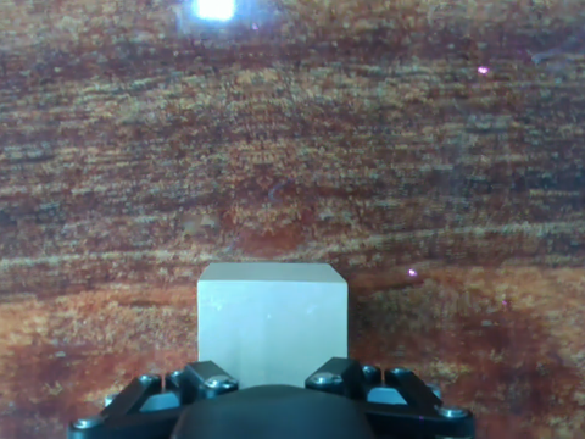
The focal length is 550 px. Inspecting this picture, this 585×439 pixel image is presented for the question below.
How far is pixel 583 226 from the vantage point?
10.94 inches

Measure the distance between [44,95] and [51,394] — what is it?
145 millimetres

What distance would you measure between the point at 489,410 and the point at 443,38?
7.30 inches

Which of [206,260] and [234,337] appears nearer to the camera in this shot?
[234,337]

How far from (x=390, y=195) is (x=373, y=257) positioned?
32mm

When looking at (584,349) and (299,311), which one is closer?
(299,311)

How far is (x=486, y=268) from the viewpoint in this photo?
276 mm

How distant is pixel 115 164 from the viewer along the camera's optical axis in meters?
0.266

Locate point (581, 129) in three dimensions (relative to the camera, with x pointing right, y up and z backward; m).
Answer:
(0.143, 0.044, -0.276)

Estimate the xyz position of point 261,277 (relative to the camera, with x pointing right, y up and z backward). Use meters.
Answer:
(-0.010, -0.019, -0.184)

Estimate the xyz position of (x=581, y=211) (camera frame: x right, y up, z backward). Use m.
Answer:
(0.144, 0.004, -0.278)

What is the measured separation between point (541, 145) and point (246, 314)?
0.183 metres

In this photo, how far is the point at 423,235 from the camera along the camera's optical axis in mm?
274

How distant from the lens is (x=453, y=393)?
277mm

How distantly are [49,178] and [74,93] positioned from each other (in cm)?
4.3

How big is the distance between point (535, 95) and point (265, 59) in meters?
0.134

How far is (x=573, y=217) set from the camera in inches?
10.92

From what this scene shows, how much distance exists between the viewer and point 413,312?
27.5cm

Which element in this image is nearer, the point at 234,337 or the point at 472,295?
the point at 234,337

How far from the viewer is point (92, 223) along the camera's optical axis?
26.7 cm

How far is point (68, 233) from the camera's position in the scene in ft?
0.873
